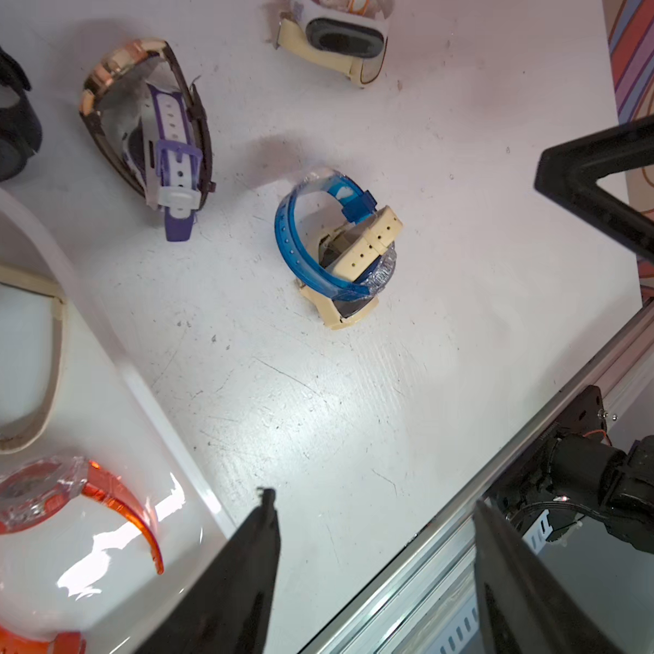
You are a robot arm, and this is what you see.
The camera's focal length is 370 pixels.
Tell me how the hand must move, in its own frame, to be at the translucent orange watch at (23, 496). left: 15.2 centimetres, down: 4.7 centimetres and forward: 4.7 centimetres
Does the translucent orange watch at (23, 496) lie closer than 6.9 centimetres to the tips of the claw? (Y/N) N
